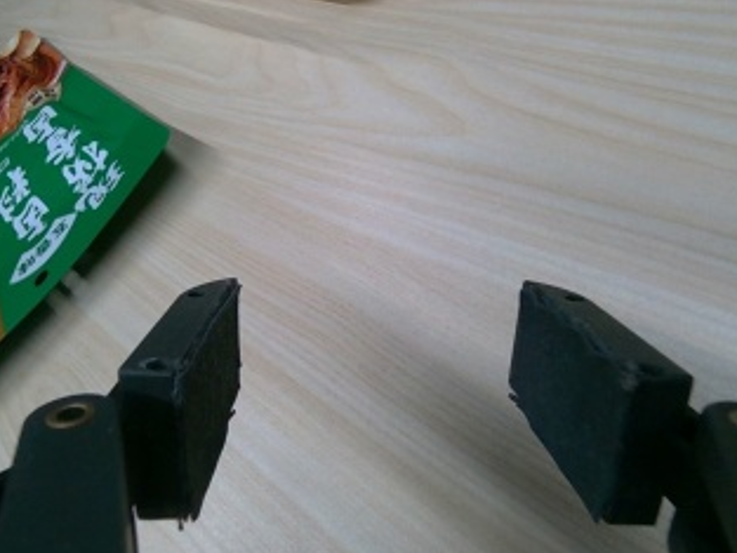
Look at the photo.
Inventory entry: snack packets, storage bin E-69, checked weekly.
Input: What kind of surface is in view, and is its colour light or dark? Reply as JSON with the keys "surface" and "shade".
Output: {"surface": "wood-grain surface", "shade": "light"}
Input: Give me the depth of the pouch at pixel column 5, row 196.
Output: 24.2 centimeters
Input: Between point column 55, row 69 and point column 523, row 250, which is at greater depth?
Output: point column 55, row 69
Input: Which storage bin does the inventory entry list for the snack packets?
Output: Bin E-69
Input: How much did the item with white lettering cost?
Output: The photo doesn't show its price, so I can't tell.
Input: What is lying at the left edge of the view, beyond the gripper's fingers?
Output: A green packet with white characters
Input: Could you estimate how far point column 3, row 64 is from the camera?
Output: 31.1 centimeters
